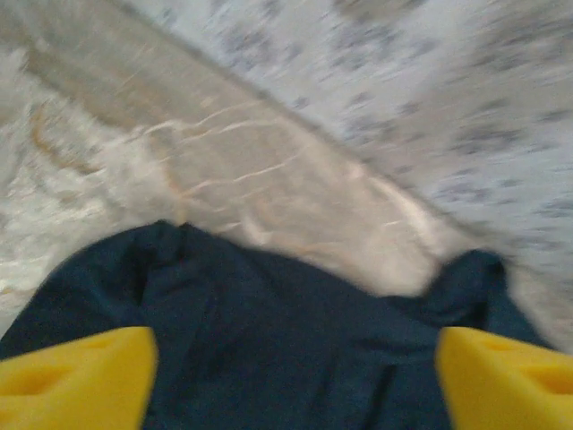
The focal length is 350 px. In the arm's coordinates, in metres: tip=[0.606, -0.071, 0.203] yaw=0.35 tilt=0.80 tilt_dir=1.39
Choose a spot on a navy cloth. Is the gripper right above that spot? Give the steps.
Navy cloth: pixel (271, 344)
Going straight down, the gripper lands at: (187, 315)
Error right in the image ≈ 0.062 m
Error up in the image ≈ -0.023 m
Image right, in the arm's axes = (cos(yaw), sin(yaw)) = (cos(0.35), sin(0.35)) = (0.939, 0.343)
Image up, in the arm's axes = (-sin(yaw), cos(yaw)) = (-0.343, 0.939)
Move = error right × image right + error up × image up = 0.062 × (0.939, 0.343) + (-0.023) × (-0.343, 0.939) = (0.066, 0.000) m
Target = tip + move = (0.606, -0.071) + (0.066, 0.000) = (0.672, -0.071) m
Length of the move = √(0.066² + 0.000²) = 0.066 m
Lined up (within 0.02 m)? 0.066 ≥ 0.02, so no
